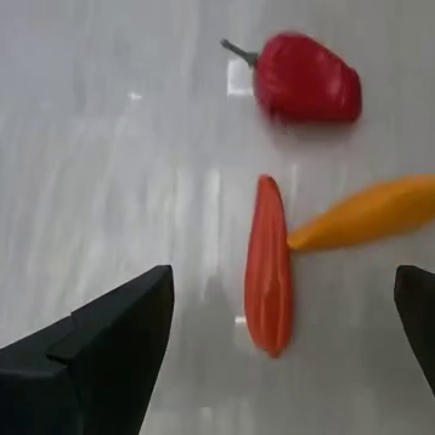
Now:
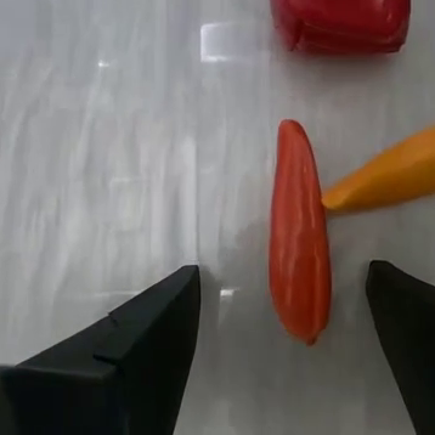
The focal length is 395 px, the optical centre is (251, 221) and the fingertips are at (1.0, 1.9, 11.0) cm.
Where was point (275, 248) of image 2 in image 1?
[249, 278]
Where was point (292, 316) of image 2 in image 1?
[261, 334]
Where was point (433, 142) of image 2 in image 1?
[375, 198]
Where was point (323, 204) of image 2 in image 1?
[288, 244]
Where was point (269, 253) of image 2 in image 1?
[244, 282]
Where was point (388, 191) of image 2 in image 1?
[340, 236]
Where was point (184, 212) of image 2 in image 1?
[181, 247]
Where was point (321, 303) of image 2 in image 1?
[283, 324]
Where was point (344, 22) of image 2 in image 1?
[308, 104]
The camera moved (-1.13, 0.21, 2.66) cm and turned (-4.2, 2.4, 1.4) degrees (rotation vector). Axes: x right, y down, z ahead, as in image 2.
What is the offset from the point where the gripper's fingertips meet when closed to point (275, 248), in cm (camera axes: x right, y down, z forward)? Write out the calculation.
Same point in image 1: (249, 278)
Lens distortion: small
Corrected for the turn = (249, 278) rotated by (4.2, -2.4, -1.4) degrees = (234, 249)
Shift in x = 234 − 275 = -41 px
Pixels from centre = 234 − 251 = -17 px
Depth = (focal length × move right − pixels from centre × move ahead) / shift = (395 × (-1.13) − (-17) × 2.66) / (-41) = (-446.35 − (-45.22)) / (-41) = -401.13 / (-41) = 9.8 cm
Right of the camera = (x − centre x) × depth / focal length = (275 − 251) × 9.8 / 395 = 0.6 cm
Down from the camera = (y − centre y) × depth / focal length = (248 − 221) × 9.8 / 395 = 0.7 cm
Offset = (right, down, depth) − fingertips = (0.6, 0.7, 9.8) − (1.0, 1.9, 11.0) = (-0.4, -1.2, -1.2) cm
Between the fingers? maybe
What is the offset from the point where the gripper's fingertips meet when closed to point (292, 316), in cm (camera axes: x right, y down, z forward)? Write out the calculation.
Same point in image 1: (261, 334)
Lens distortion: small
Corrected for the turn = (261, 334) rotated by (4.2, -2.4, -1.4) degrees = (247, 303)
Shift in x = 247 − 292 = -45 px
Pixels from centre = 247 − 251 = -4 px
Depth = (focal length × move right − pixels from centre × move ahead) / shift = (395 × (-1.13) − (-4) × 2.66) / (-45) = (-446.35 − (-10.64)) / (-45) = -435.71 / (-45) = 9.7 cm
Right of the camera = (x − centre x) × depth / focal length = (292 − 251) × 9.7 / 395 = 1.0 cm
Down from the camera = (y − centre y) × depth / focal length = (316 − 221) × 9.7 / 395 = 2.3 cm
Offset = (right, down, depth) − fingertips = (1.0, 2.3, 9.7) − (1.0, 1.9, 11.0) = (0.0, 0.4, -1.3) cm
Between the fingers? yes
